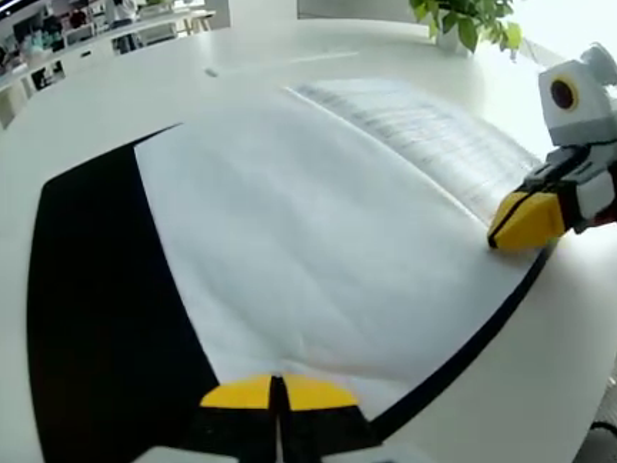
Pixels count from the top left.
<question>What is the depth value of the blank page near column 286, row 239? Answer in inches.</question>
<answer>6.9 inches.</answer>
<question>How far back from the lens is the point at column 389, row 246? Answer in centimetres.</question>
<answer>17.0 centimetres.</answer>
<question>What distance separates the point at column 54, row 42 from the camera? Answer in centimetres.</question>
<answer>264.8 centimetres.</answer>
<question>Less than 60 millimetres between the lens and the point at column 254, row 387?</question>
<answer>No.</answer>
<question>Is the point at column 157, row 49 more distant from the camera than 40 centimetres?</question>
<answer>Yes.</answer>
